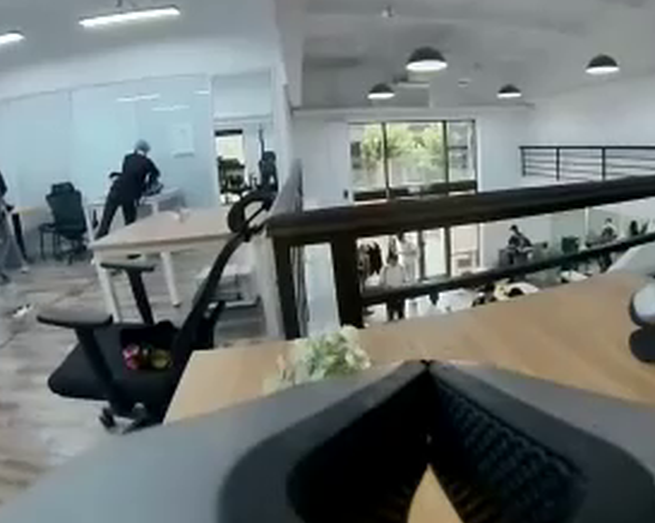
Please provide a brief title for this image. View Over a Railing Indoors
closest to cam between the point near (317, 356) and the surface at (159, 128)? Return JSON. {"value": "point near (317, 356)"}
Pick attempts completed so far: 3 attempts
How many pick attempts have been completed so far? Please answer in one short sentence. Three pick attempts have been completed so far.
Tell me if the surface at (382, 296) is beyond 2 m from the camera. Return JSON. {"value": false}
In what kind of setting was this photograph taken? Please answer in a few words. An open-plan office mezzanine
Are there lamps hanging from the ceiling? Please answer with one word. Yes
